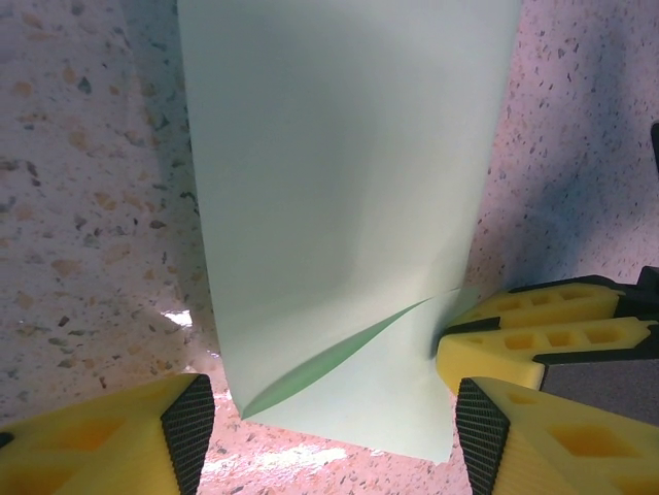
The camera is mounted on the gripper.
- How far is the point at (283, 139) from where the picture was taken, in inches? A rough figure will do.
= 4
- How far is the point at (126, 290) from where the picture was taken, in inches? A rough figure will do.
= 3
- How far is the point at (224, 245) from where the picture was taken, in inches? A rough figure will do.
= 4
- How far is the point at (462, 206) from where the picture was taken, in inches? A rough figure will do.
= 5
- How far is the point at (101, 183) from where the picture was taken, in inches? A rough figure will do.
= 3
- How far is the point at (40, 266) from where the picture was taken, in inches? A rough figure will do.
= 3
